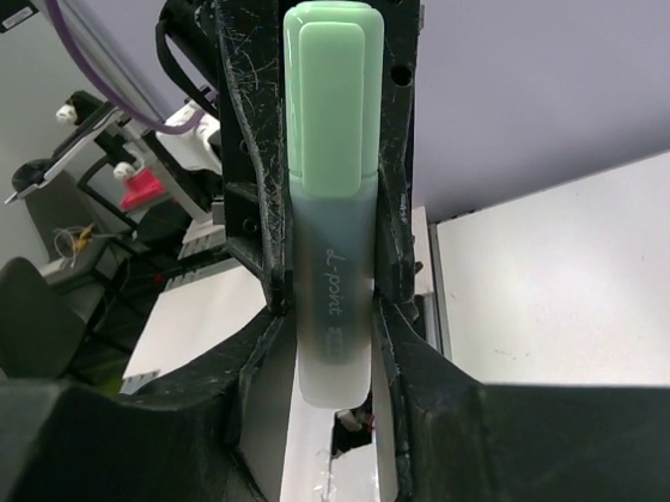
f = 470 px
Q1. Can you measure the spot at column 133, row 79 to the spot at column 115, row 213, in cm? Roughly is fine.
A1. 130 centimeters.

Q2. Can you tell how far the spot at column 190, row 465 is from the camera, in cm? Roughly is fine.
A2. 6 centimeters.

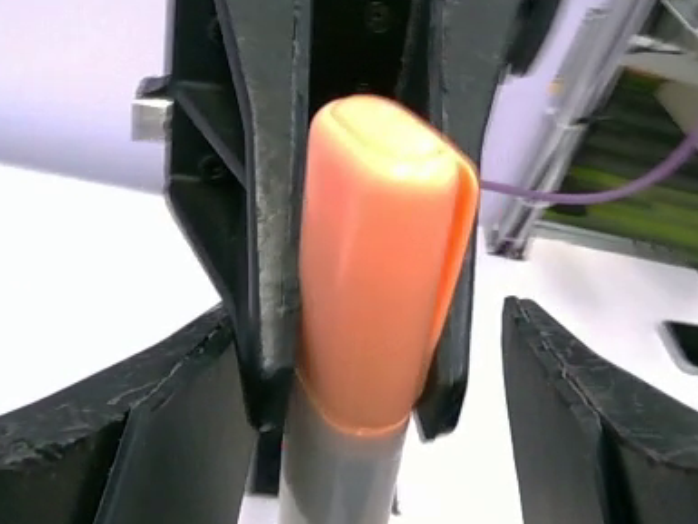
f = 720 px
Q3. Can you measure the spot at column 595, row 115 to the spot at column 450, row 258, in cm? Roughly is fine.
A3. 72 centimeters.

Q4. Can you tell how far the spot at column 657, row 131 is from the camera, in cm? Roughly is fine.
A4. 354 centimeters.

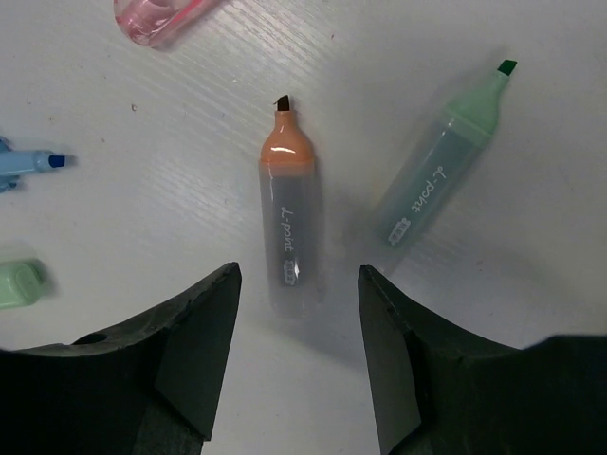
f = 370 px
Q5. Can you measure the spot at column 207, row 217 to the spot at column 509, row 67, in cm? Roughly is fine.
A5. 14 centimeters.

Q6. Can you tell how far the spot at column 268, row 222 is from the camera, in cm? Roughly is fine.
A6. 17 centimeters.

